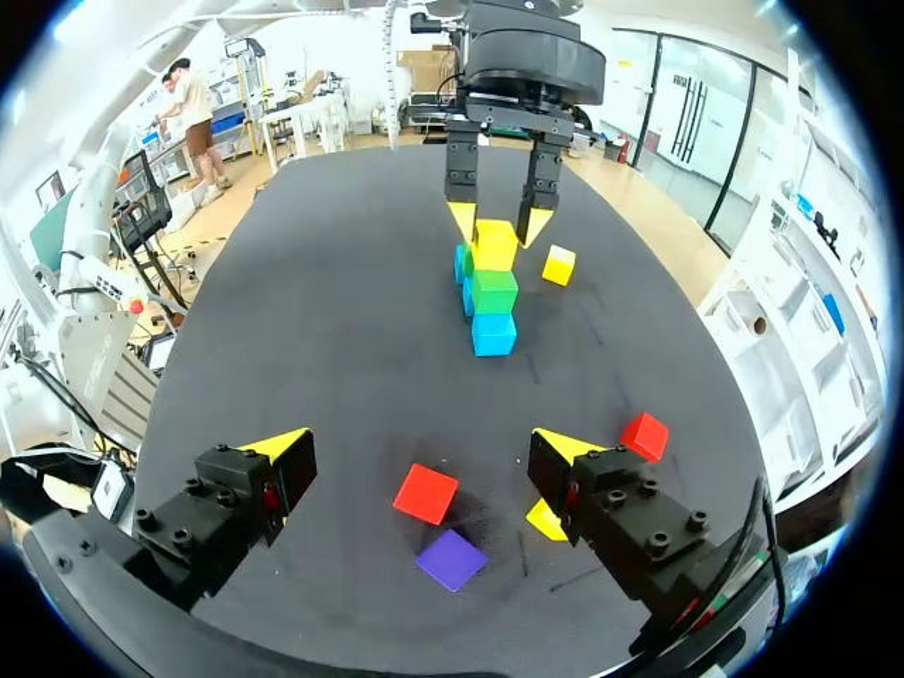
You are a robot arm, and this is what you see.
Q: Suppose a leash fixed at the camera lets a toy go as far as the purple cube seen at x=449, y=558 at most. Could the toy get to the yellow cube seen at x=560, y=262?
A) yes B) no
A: B)
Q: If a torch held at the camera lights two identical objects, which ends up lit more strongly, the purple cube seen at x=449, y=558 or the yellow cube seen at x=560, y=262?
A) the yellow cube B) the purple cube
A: B)
